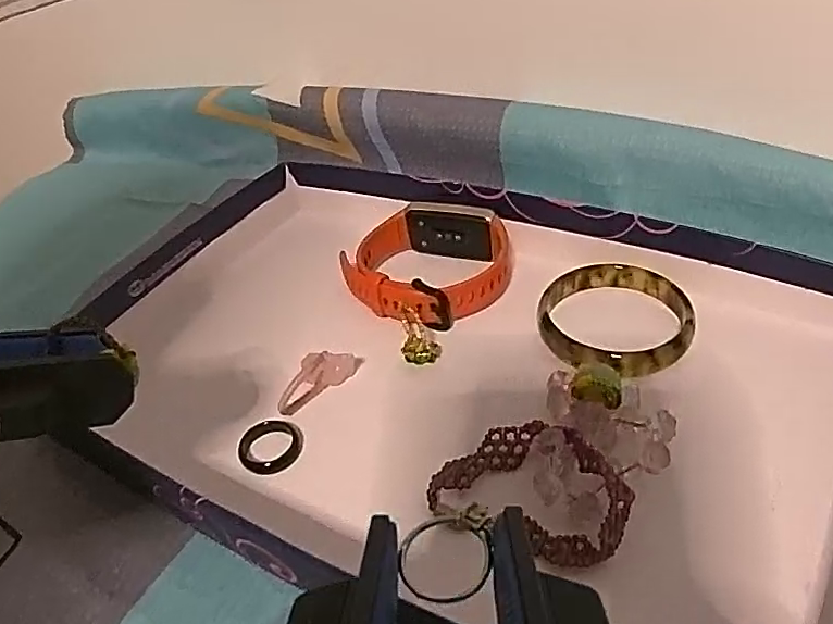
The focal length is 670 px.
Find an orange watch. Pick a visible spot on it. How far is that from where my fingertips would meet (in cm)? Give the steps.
Where the fingertips would meet: at (445, 553), depth ≈ 12.9 cm
Orange watch: at (438, 229), depth ≈ 29.5 cm
Ahead = object depth − fingertip depth = 29.5 − 12.9 = 16.6 cm
Right of the fingertips ≈ -0.2 cm
Down from the fingertips ≈ -10.0 cm
Total distance = √(ahead² + right² + down²) = √(16.6² + (-0.2)² + (-10.0)²) = 19.4 cm
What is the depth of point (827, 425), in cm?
20.7
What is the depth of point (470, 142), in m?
0.350
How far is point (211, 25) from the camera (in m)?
0.415
